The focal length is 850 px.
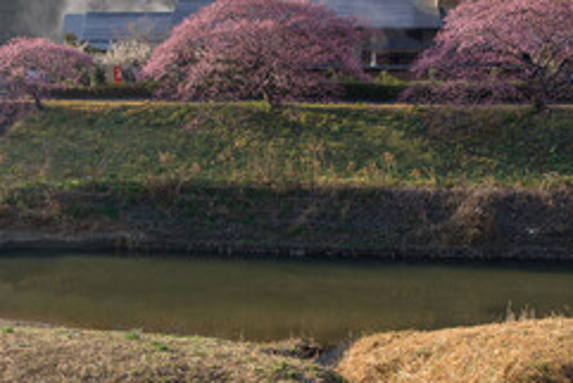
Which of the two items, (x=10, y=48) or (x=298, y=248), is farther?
(x=10, y=48)

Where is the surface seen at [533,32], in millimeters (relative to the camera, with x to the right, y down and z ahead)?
(8767, -5644, 29560)

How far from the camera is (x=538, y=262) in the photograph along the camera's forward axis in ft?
74.7

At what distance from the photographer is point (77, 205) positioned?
2620 cm

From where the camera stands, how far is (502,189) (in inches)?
983

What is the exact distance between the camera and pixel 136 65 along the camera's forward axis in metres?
40.2

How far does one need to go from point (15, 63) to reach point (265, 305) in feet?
67.5

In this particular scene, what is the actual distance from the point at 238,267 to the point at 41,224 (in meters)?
6.88

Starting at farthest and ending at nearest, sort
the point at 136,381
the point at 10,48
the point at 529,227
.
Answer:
the point at 10,48 > the point at 529,227 > the point at 136,381

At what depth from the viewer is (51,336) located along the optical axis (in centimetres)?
1328

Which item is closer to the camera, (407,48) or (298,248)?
(298,248)

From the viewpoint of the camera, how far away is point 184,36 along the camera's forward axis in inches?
1308

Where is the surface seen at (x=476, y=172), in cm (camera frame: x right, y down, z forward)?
(614, -62, 2699)

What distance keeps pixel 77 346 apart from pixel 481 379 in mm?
5674

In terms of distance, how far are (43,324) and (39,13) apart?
68.6m

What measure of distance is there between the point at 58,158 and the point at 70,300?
37.7 feet

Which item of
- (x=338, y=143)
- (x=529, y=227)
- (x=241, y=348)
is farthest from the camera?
(x=338, y=143)

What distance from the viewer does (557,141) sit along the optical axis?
93.2ft

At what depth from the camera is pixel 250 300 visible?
18924 mm

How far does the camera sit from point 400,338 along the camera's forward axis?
14.2 meters

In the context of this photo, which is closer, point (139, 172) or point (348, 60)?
point (139, 172)

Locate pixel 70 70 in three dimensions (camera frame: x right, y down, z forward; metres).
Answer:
(-9.19, -5.18, 36.62)

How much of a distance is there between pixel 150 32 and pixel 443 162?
21120mm
